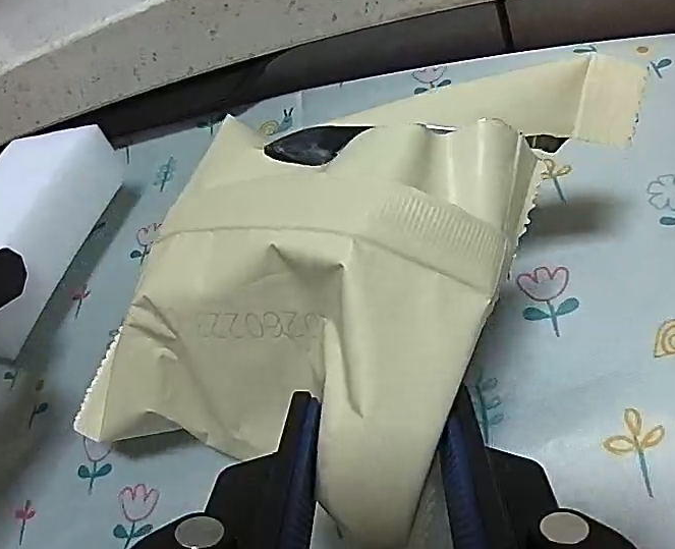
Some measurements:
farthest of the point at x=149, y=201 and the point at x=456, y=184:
The point at x=149, y=201
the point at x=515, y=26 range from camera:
24.8 cm
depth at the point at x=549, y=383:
15.1 cm
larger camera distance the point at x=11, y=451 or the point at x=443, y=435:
The point at x=11, y=451
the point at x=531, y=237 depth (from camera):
18.2 cm
